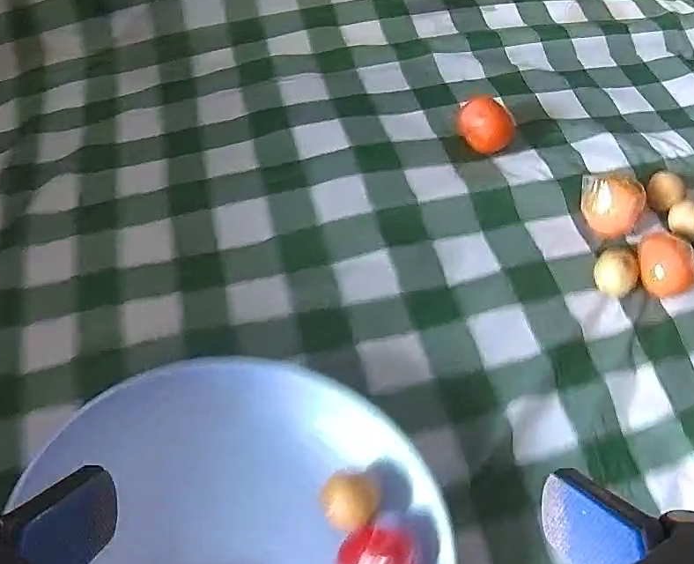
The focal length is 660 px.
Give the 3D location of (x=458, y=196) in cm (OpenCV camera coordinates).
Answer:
(6.7, -5.2, 39.1)

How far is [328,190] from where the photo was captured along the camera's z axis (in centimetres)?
39.5

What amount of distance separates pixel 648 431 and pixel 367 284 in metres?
0.168

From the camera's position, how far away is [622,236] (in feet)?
1.220

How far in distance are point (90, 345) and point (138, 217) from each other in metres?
0.093

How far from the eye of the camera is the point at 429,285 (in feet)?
1.168

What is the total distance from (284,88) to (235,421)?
26.0 cm

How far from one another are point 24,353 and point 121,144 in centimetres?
17.0

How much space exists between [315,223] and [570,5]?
1.065ft

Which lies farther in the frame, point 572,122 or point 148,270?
point 572,122

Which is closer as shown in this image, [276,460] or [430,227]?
[276,460]

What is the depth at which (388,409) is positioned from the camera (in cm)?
31.1

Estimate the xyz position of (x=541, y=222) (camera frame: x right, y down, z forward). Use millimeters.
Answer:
(116, -36, 381)

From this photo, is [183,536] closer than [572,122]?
Yes

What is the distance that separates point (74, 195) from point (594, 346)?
32.8 cm

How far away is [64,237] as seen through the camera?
0.376 m

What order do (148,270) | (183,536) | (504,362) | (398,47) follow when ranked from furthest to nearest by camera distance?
(398,47)
(148,270)
(504,362)
(183,536)

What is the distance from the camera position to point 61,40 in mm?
473

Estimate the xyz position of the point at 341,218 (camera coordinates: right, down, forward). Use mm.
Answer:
(-3, -37, 382)

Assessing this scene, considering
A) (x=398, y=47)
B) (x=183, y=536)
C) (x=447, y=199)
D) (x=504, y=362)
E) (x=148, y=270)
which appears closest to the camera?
(x=183, y=536)

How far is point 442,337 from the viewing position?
0.336 metres

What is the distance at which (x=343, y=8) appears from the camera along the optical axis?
508mm

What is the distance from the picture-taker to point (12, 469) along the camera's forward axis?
285 millimetres
